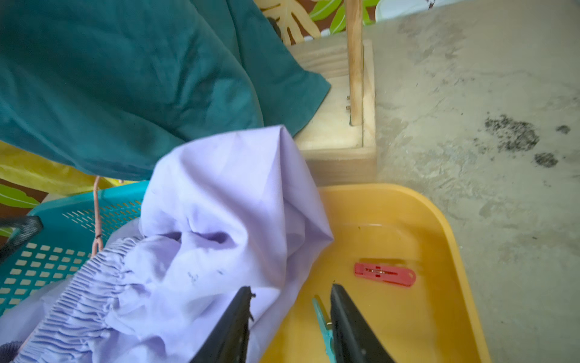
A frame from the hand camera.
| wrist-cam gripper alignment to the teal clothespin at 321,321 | 3 cm to the right; 12 cm down |
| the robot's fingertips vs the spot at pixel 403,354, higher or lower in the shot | higher |
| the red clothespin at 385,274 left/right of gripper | right |
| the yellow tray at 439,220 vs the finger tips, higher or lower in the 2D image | higher |
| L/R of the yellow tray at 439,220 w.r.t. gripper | right |
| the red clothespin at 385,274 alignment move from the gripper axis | 10 cm to the right; 8 cm down |
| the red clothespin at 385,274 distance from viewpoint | 21 cm |
